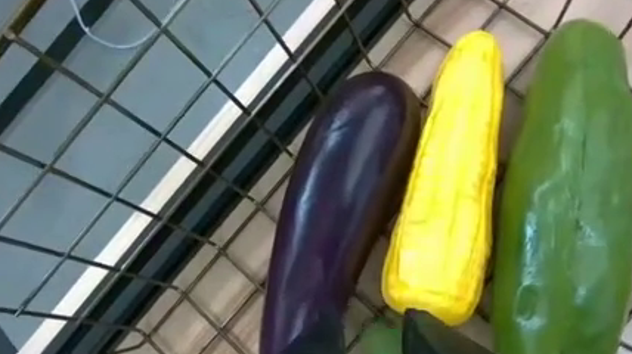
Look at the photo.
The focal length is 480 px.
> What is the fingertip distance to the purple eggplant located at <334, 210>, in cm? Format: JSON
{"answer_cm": 8.1}
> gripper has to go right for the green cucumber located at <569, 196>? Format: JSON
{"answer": true}
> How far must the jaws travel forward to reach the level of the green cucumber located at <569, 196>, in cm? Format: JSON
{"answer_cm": 6.1}
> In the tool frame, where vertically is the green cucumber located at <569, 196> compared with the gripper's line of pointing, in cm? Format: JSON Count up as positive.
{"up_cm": 1.6}
